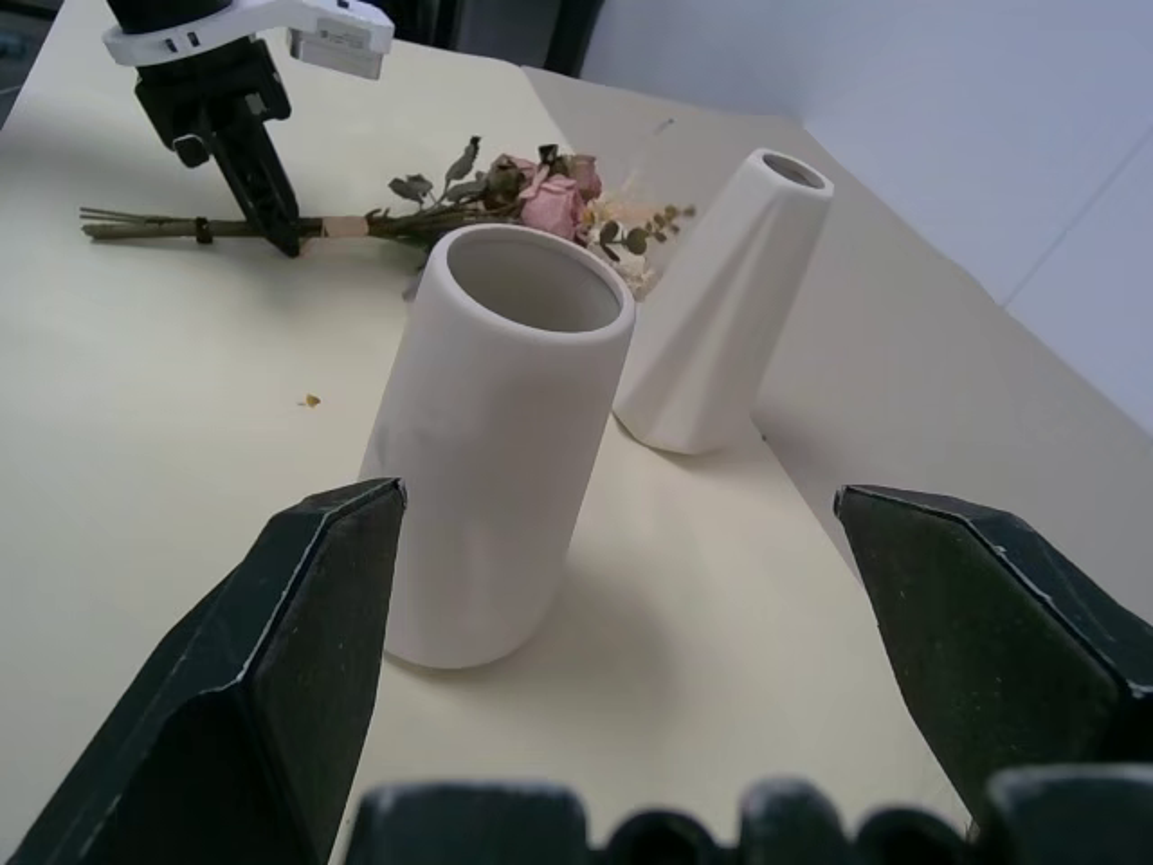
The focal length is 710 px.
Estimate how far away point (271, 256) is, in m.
0.411
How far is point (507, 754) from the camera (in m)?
0.240
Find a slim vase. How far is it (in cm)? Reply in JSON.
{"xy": [510, 359], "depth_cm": 17.7}
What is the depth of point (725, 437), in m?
0.375
